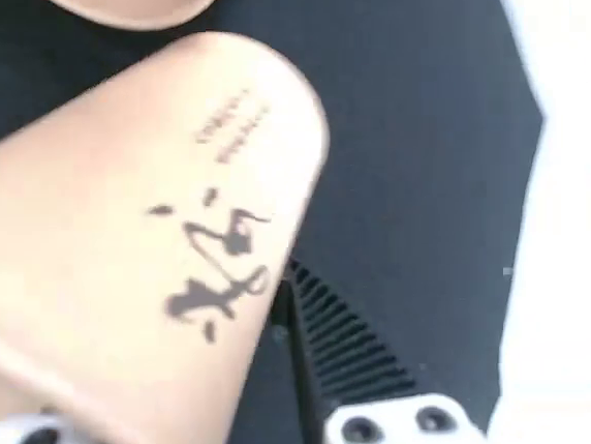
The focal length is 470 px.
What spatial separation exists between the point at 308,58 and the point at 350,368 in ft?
0.469

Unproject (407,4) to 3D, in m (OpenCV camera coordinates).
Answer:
(0.061, -0.118, 0.254)

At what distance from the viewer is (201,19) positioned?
157mm

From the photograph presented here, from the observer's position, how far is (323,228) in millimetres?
218

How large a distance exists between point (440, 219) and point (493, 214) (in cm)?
8.8

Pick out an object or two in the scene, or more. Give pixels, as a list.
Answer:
- paper cup (165,226)

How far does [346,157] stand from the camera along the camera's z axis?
22.4 centimetres

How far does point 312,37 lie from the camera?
20.1cm

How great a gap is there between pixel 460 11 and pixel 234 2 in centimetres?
19.2

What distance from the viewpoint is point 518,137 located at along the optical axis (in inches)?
15.52

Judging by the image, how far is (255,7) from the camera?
175 millimetres

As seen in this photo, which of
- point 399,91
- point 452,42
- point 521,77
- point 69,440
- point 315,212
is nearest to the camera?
point 69,440

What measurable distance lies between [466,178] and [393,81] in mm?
109

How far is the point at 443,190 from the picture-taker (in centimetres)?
29.9

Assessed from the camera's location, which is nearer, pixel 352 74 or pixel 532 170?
pixel 352 74

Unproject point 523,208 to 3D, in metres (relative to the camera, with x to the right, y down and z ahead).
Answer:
(0.199, -0.012, 0.417)

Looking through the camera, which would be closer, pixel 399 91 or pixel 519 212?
pixel 399 91

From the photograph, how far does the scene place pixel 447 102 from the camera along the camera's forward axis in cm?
29.4
